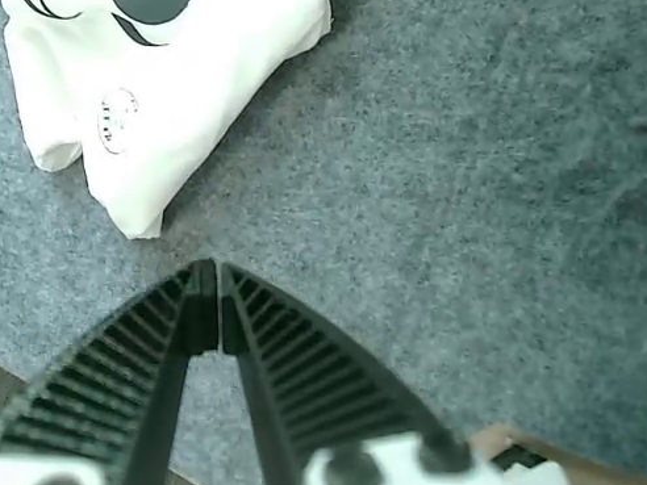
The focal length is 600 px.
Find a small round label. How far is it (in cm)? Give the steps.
Position in the image: (117, 111)
Endpoints: (106, 149), (125, 90)
Span in pixels = sqrt((125 - 106)^2 + (149 - 90)^2) = 62 px
Actual span ≈ 2.4 cm
Distance from the camera = focal length * actual span / span in pixels = 600 * 2.4 / 62 = 23.2 cm
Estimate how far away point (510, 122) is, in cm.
21.6
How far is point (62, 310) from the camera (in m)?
0.259
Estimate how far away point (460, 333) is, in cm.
21.5
